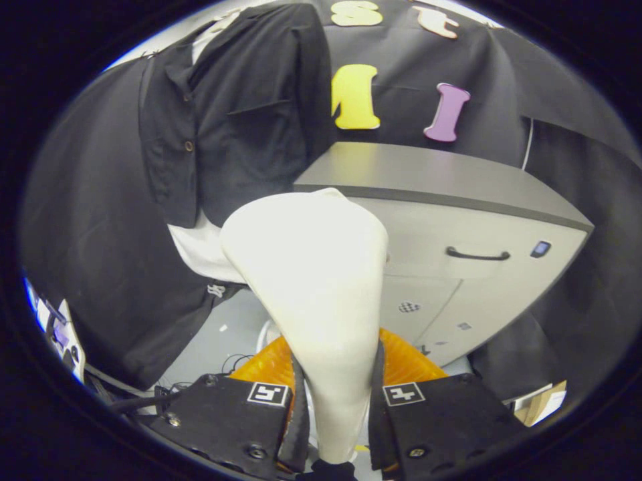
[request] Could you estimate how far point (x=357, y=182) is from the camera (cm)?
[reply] 25.1 cm
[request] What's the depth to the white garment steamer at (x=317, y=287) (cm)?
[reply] 11.3 cm
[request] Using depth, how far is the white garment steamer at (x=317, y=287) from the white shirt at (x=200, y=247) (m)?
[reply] 0.433 m
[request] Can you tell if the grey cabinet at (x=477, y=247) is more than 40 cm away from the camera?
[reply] Nope
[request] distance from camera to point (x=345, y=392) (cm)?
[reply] 8.4 cm
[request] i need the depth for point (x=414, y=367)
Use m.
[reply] 0.077 m
